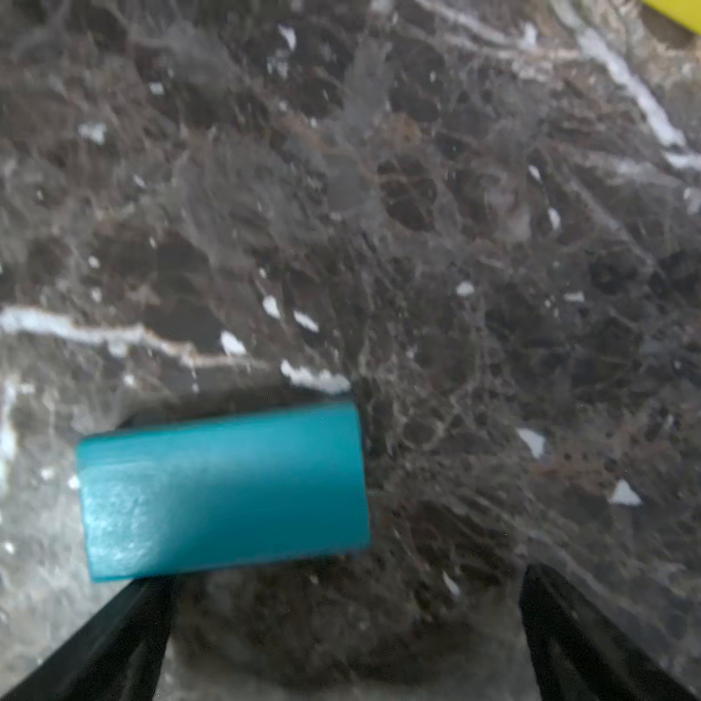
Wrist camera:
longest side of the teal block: 59 mm
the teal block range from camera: 84 mm
